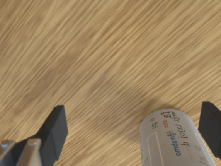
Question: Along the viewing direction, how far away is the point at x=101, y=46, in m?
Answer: 0.221 metres

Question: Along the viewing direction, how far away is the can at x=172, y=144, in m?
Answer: 0.188 metres

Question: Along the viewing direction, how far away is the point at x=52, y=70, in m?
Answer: 0.239 metres

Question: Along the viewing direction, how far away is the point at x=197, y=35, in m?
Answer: 0.208 metres

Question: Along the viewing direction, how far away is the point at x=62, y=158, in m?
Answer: 0.301 metres

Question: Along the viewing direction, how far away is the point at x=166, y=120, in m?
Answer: 0.222 metres

